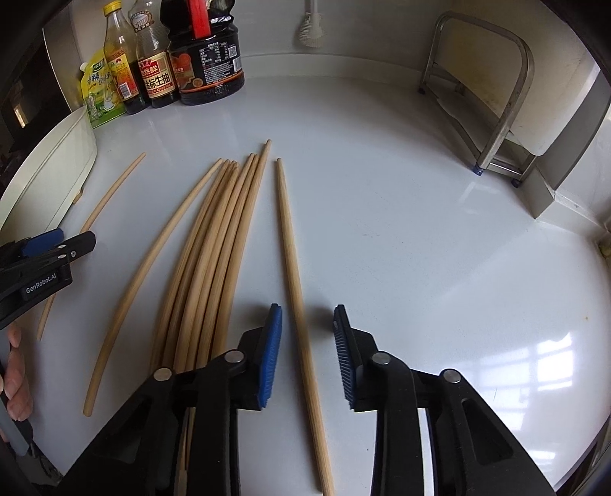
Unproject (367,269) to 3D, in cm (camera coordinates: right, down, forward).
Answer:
(3.7, 0.6, 14.1)

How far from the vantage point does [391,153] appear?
0.638 ft

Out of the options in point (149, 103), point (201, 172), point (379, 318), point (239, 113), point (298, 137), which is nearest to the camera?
point (379, 318)

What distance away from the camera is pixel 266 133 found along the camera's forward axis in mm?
206

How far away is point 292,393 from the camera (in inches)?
4.26

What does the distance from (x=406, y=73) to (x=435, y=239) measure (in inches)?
12.49

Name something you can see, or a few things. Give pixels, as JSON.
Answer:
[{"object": "metal rack", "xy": [497, 95]}]

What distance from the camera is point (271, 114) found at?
8.87 inches

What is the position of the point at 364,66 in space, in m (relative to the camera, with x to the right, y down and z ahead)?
(0.091, -0.305, 0.268)

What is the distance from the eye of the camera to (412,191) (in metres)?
0.172

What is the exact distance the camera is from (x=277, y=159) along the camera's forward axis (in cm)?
18.1

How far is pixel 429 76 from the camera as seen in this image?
0.831 feet

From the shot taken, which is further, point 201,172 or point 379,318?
point 201,172

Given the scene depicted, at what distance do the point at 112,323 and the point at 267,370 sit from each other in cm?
12.9

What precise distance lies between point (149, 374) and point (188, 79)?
0.332m

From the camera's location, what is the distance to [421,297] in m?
0.132

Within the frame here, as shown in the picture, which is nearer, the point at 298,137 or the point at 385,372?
the point at 385,372

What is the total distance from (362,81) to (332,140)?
0.200 m
